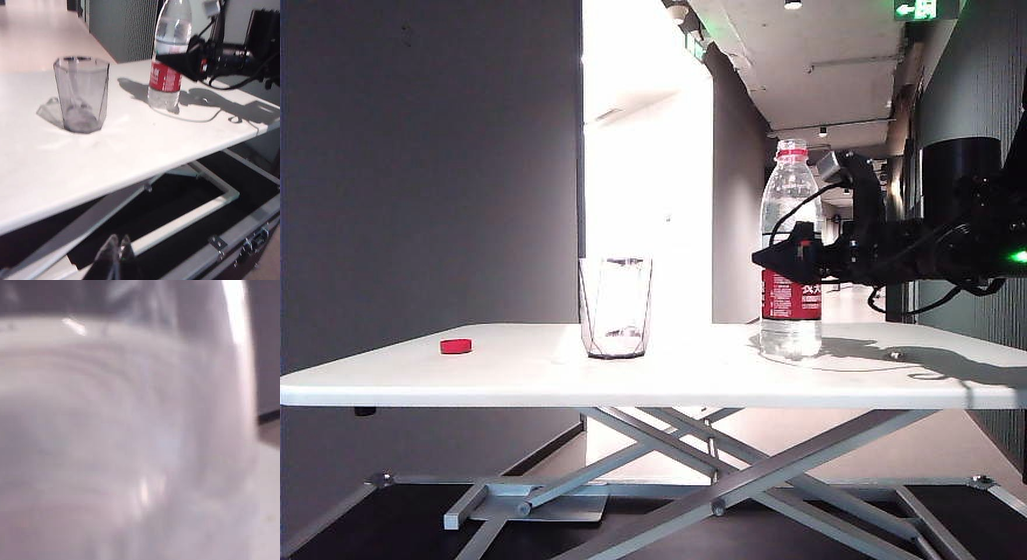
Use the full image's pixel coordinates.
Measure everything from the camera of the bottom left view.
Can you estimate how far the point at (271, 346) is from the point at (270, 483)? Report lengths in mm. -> 1548 mm
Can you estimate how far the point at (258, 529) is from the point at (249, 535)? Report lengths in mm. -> 12 mm
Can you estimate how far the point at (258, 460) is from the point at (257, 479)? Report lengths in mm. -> 26 mm
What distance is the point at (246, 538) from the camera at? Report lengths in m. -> 0.265 m
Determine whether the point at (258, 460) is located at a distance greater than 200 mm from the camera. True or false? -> true
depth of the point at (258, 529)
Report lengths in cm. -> 28.0 cm
